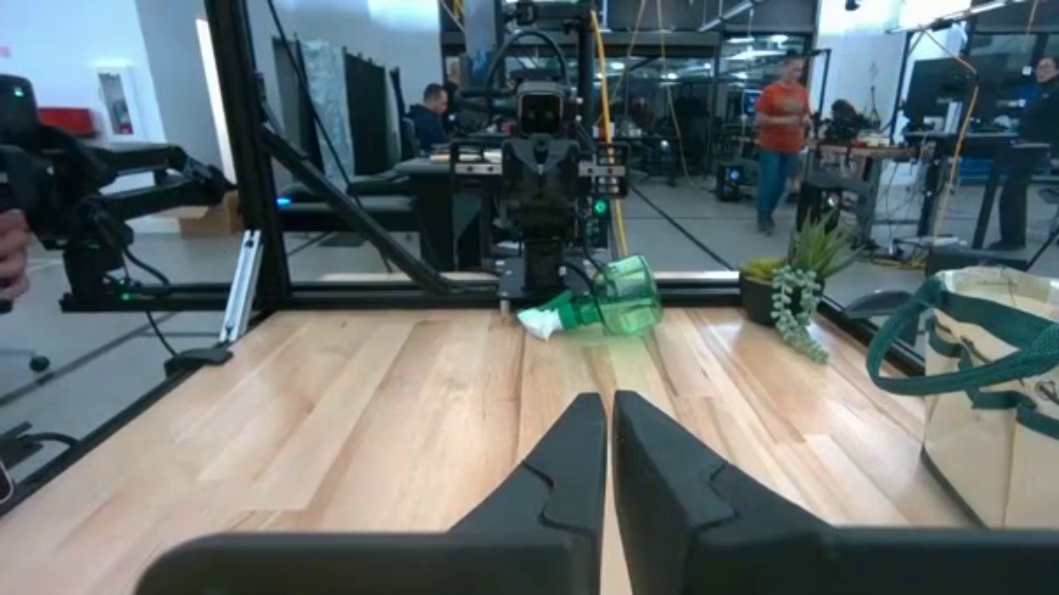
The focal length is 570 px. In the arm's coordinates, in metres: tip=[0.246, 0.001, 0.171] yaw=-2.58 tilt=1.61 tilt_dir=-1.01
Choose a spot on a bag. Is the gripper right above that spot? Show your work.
Bag: pixel (1017, 385)
Where the gripper would land: below the picture
Gap right in the picture: about 0.231 m
Gap up in the picture: about 0.170 m
Picture right, in the arm's axes = (cos(yaw), sin(yaw)) = (cos(-2.58), sin(-2.58)) = (-0.846, -0.533)
Picture up, in the arm's axes = (-sin(yaw), cos(yaw)) = (0.533, -0.846)
Move = gap right * picture right + gap up * picture up = 0.231 * (-0.846, -0.533) + 0.170 * (0.533, -0.846) = (-0.105, -0.267) m
New position = tip + move = (0.246, 0.001) + (-0.105, -0.267) = (0.141, -0.266) m
Length of the move = sqrt((-0.105)^2 + (-0.267)^2) = 0.287 m
Lined up (within 0.02 m)? 0.287 >= 0.02, so no
